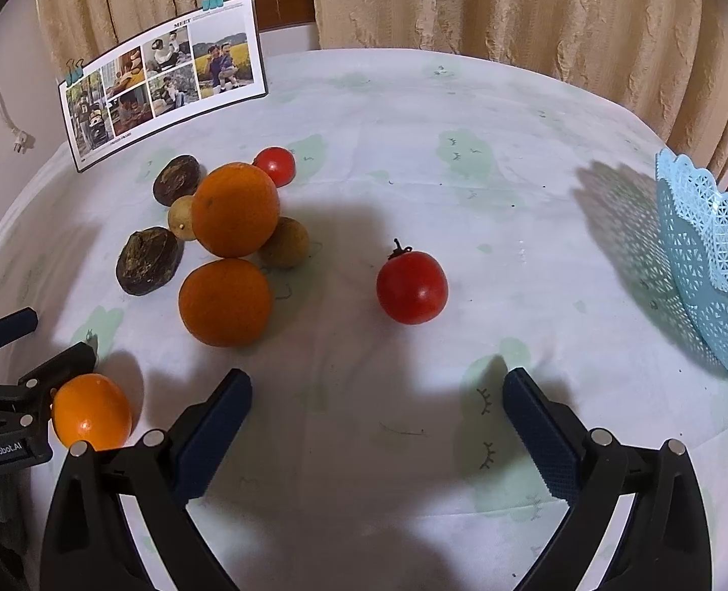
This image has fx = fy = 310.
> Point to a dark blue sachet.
I'd need a view that shows the dark blue sachet, and this one doesn't.
